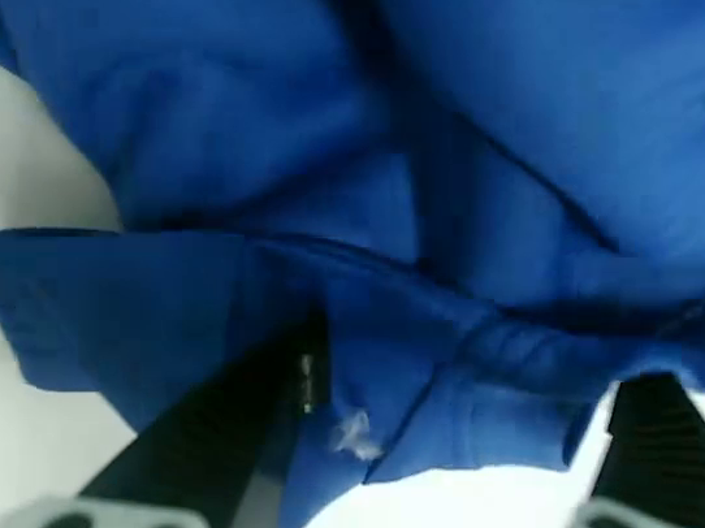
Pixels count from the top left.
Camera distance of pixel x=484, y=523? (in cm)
15.0cm
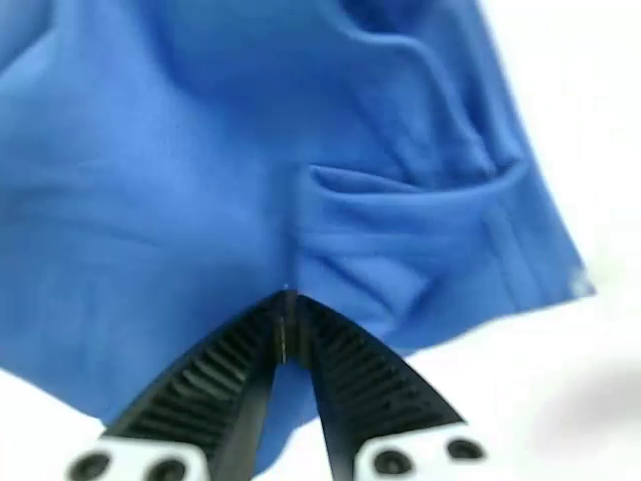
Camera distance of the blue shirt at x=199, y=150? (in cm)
11.7cm
